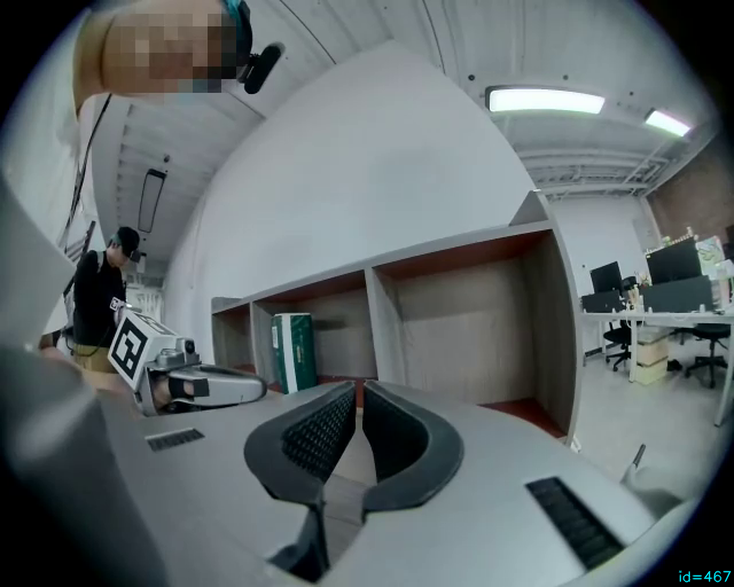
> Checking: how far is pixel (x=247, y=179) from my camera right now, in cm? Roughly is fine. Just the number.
78
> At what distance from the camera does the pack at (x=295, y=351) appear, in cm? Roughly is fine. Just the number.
32
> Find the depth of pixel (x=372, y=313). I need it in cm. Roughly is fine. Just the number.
24
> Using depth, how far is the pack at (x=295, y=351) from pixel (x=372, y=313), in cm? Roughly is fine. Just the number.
20
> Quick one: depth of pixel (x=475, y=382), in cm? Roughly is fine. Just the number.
27
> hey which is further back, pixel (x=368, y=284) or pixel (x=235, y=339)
pixel (x=235, y=339)
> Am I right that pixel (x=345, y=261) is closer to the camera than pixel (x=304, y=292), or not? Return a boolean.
False
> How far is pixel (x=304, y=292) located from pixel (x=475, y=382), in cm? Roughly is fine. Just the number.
39
